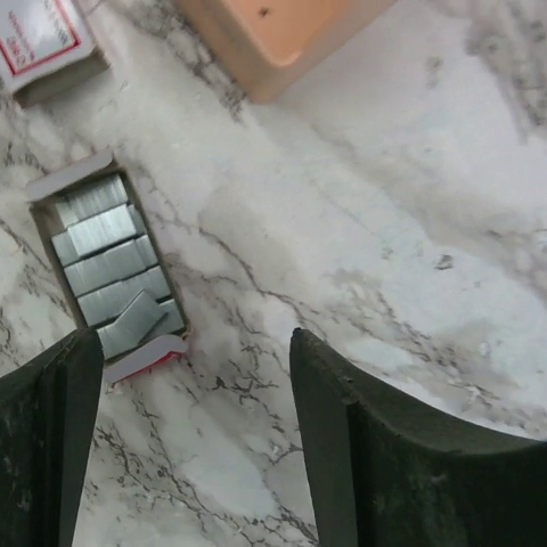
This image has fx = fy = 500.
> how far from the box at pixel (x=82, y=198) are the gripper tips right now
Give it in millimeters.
about 73 mm
